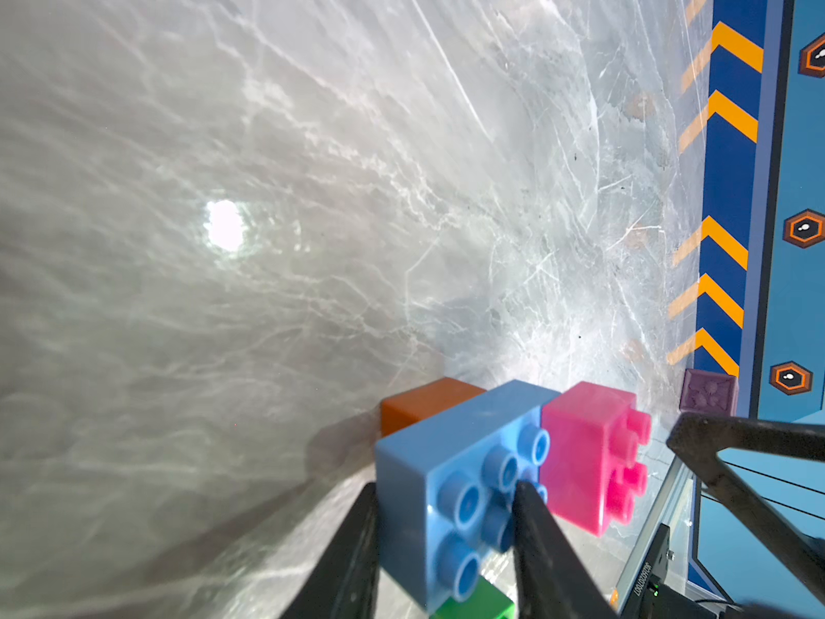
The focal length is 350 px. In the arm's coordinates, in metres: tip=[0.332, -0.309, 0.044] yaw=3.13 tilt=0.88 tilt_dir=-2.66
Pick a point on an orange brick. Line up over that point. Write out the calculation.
Orange brick: pixel (410, 407)
Going straight down, the gripper lands at: (450, 500)
Offset right in the picture ≈ 0.002 m
Offset up in the picture ≈ 0.020 m
Picture right, in the arm's axes = (cos(yaw), sin(yaw)) = (cos(3.13), sin(3.13)) = (-1.000, 0.012)
Picture up, in the arm's axes = (-sin(yaw), cos(yaw)) = (-0.012, -1.000)
Move = offset right · picture right + offset up · picture up = 0.002 · (-1.000, 0.012) + 0.020 · (-0.012, -1.000) = (-0.002, -0.020) m
Target = tip + move = (0.332, -0.309) + (-0.002, -0.020) = (0.330, -0.329) m
Distance to move = √((-0.002)² + (-0.020)²) = 0.02010 m
Lined up before moving (within 0.02 m)? 0.02010 ≥ 0.02, so no
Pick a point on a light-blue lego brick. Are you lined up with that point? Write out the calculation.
Light-blue lego brick: pixel (451, 462)
Going straight down, the gripper lands at: (450, 500)
Offset right in the picture ≈ -0.011 m
Offset up in the picture ≈ 0.019 m
Picture right, in the arm's axes = (cos(yaw), sin(yaw)) = (cos(3.13), sin(3.13)) = (-1.000, 0.012)
Picture up, in the arm's axes = (-sin(yaw), cos(yaw)) = (-0.012, -1.000)
Move = offset right · picture right + offset up · picture up = -0.011 · (-1.000, 0.012) + 0.019 · (-0.012, -1.000) = (0.011, -0.019) m
Target = tip + move = (0.332, -0.309) + (0.011, -0.019) = (0.343, -0.328) m
Distance to move = √(0.011² + (-0.019)²) = 0.022 m
Lined up (within 0.02 m)? 0.022 ≥ 0.02, so no
